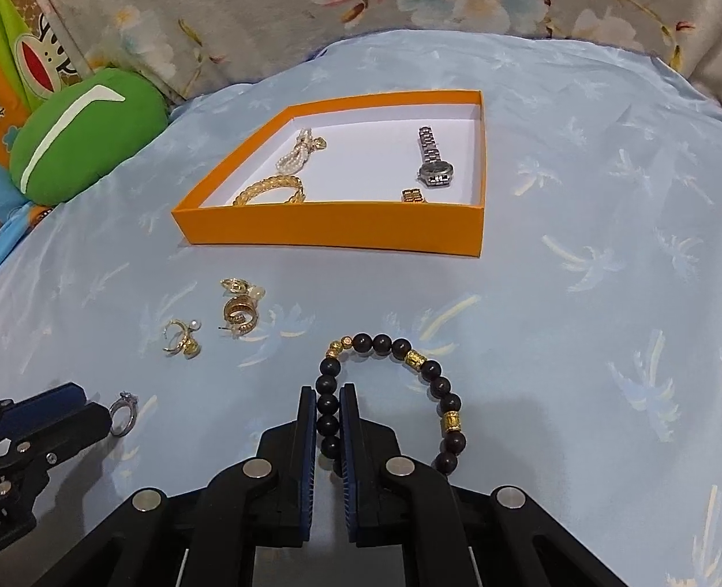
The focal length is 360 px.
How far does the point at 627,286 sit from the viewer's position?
0.489ft

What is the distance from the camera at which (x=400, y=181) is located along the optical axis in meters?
0.250

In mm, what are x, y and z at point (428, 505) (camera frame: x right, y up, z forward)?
(15, -43, 63)

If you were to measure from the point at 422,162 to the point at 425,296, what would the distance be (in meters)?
0.139

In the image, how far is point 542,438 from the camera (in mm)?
112

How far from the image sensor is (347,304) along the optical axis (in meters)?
0.176

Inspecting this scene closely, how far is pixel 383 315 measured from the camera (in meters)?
0.167

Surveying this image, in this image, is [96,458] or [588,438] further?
[96,458]

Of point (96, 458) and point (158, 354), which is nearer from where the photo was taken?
point (96, 458)

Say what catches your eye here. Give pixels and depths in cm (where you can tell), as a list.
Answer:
- silver watch [434,159]: 25.3 cm
- green cushion [88,133]: 46.9 cm
- gold bracelet [272,185]
- black bead bracelet [399,350]
- orange box [327,226]: 19.7 cm
- gold ring [186,339]

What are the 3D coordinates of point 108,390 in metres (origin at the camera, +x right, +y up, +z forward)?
(-0.144, -0.055, 0.163)

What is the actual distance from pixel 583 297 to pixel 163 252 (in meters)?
0.285

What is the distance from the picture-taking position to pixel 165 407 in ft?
0.494

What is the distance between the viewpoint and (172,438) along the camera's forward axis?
138 millimetres

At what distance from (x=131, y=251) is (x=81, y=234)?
0.525 ft

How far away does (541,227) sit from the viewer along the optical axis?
19.0cm

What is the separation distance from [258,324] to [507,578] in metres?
0.158
